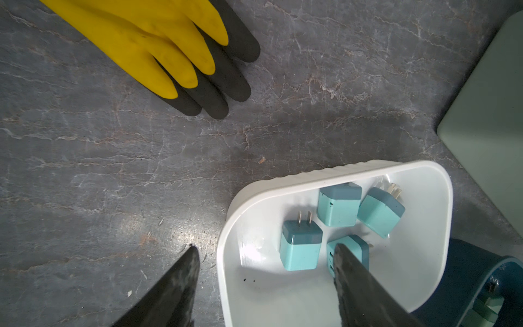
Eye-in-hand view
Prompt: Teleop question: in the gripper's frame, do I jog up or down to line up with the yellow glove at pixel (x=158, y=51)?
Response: up

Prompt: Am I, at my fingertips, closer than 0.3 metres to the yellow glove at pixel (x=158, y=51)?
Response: yep

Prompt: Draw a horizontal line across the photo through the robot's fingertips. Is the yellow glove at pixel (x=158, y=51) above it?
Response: yep

